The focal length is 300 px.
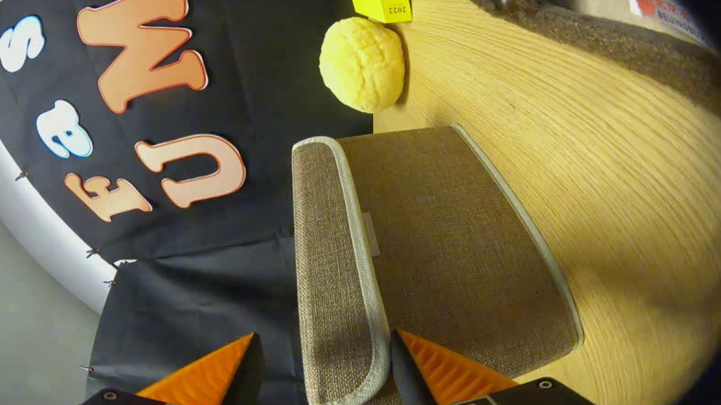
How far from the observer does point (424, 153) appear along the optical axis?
0.920ft

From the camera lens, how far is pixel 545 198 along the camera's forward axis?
202mm

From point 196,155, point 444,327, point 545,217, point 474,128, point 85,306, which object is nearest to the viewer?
point 444,327

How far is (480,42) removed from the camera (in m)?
0.218

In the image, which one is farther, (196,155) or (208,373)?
(196,155)

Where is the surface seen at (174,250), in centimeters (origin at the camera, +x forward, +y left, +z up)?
(112.2, 80.5, -23.7)

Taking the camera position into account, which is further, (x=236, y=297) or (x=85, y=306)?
(x=85, y=306)

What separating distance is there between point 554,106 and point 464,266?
0.143m

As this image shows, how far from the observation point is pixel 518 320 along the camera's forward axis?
0.167m

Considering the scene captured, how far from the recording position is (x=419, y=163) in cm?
27.1

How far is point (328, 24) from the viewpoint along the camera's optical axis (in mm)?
551

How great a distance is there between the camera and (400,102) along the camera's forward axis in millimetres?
457

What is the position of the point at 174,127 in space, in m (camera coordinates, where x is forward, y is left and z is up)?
(0.670, 0.486, 0.238)

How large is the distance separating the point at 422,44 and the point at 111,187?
105.1 centimetres

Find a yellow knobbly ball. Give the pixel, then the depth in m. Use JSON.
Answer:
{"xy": [362, 65], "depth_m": 0.366}

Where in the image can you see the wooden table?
(609, 174)

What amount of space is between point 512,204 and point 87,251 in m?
1.801

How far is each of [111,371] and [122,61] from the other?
4.143 feet

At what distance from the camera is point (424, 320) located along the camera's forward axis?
174 mm

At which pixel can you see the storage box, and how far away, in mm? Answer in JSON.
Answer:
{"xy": [463, 246], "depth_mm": 210}
